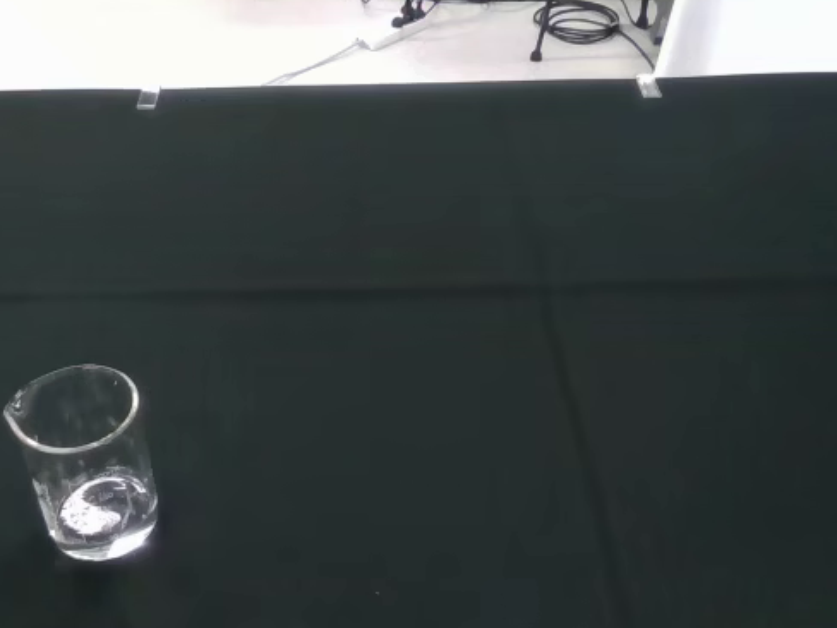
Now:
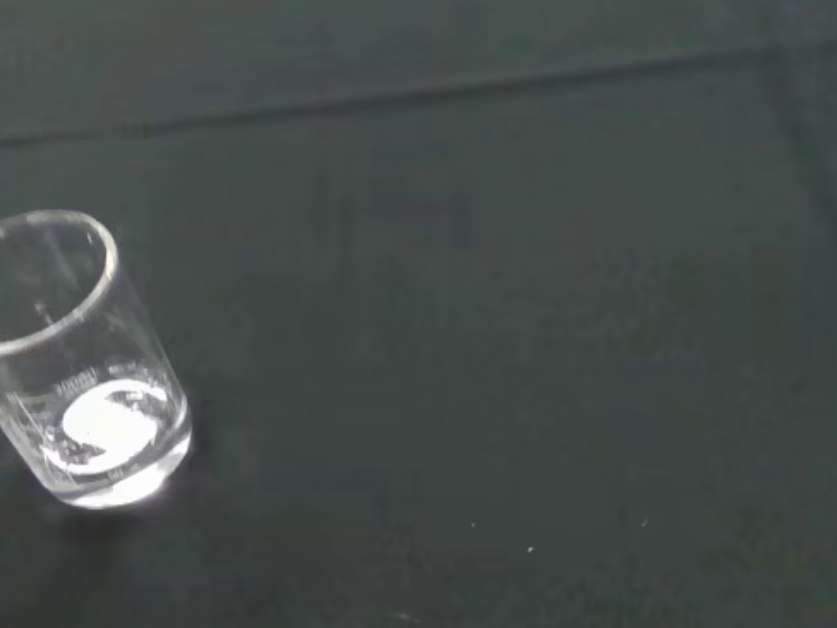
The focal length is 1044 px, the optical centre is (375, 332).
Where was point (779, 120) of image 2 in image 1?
[543, 337]
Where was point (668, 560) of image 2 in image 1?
[456, 604]
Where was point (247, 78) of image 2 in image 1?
[189, 267]
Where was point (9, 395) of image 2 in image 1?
[59, 481]
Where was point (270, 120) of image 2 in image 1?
[206, 301]
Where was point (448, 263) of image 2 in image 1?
[330, 413]
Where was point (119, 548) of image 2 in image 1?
[109, 587]
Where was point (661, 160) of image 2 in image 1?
[469, 356]
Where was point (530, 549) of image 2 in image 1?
[375, 596]
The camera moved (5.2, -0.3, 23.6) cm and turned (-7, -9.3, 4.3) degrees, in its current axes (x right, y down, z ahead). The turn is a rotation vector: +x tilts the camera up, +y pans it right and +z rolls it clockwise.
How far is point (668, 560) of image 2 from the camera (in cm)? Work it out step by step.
Same point in image 1: (456, 604)
Lens distortion: small
Without the rotation = (456, 604) rotated by (7, 9.3, -4.3) degrees = (642, 464)
Parallax in y = 464 - 560 = -96 px
Pixels from centre = 464 - 332 = 132 px
Depth = (focal length * move down - pixels from centre * move ahead) / parallax = (1044 * (-0.3) - 132 * 23.6) / (-96) = (-313.2 - 3115.2) / (-96) = -3428.4 / (-96) = 35.7 cm
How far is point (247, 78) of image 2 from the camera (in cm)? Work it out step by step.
Same point in image 1: (189, 267)
Lens distortion: small
Without the rotation = (189, 267) rotated by (7, 9.3, -4.3) degrees = (350, 147)
Parallax in x = 350 - 247 = 103 px
Pixels from centre = 350 - 375 = -25 px
Depth = (focal length * move right - pixels from centre * move ahead) / parallax = (1044 * 5.2 - (-25) * 23.6) / 103 = (5428.8 - (-590)) / 103 = 6018.8 / 103 = 58.4 cm
